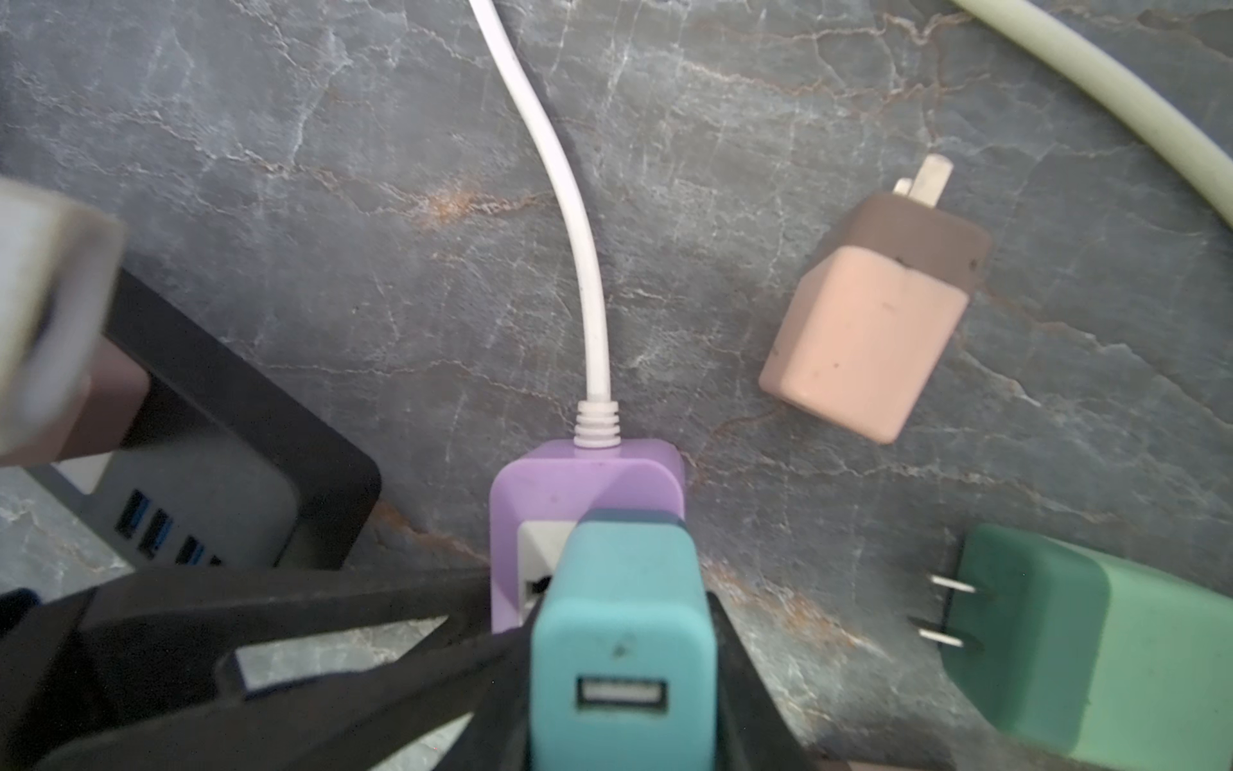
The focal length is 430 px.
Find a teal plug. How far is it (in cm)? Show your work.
Pixel: (623, 635)
Endpoints: (532, 640), (715, 640)
Apparent size = 715 − 532 = 183 px
Real size ≈ 2.6 cm
Depth = focal length × real size / apparent size = 430 × 2.6 / 183 = 6.1 cm
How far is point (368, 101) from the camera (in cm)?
15.1
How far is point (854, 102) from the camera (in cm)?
12.8
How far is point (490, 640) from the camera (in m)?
0.093
